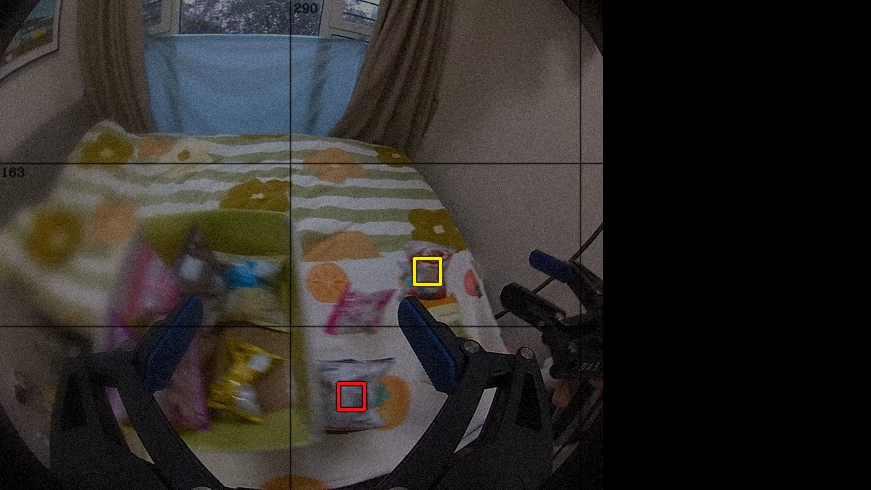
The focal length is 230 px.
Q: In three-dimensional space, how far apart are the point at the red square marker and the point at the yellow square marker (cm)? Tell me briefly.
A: About 27.6 cm, straight-line.
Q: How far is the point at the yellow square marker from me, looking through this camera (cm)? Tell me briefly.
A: 40.2 cm.
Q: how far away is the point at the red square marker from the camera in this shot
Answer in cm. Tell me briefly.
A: Looks like 25.4 cm.
